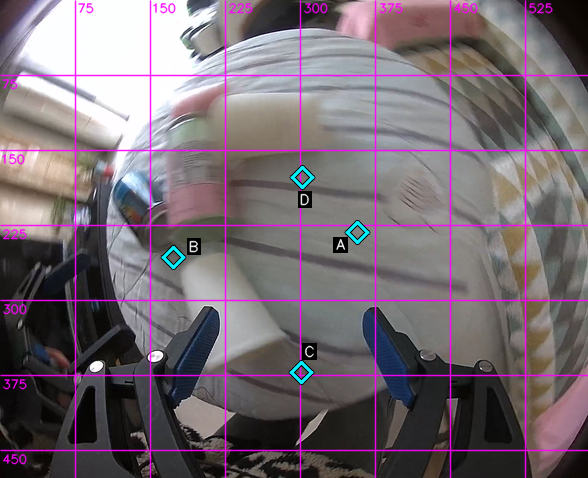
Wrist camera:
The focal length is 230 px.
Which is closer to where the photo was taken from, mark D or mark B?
Mark D is closer.

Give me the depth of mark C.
About 17.8 cm from the camera.

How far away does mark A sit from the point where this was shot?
It's 17.5 cm away.

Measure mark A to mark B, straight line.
Approximately 20.3 cm.

